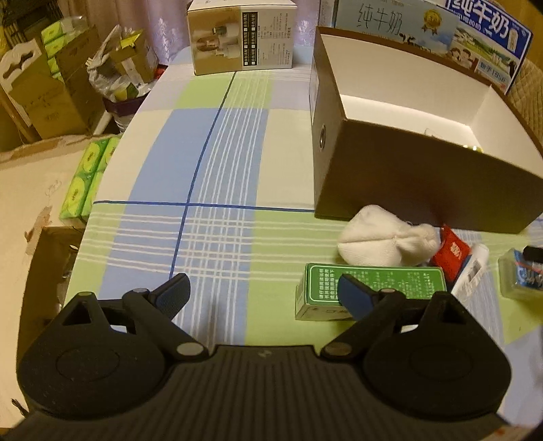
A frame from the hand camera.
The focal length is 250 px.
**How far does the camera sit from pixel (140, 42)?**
Approx. 26.8 inches

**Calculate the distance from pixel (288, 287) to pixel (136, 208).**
Approx. 7.2 inches

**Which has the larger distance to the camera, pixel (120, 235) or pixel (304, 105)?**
Pixel (304, 105)

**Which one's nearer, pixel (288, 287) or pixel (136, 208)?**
Pixel (288, 287)

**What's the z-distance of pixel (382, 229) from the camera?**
Approx. 7.2 inches

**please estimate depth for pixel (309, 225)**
Approx. 9.8 inches

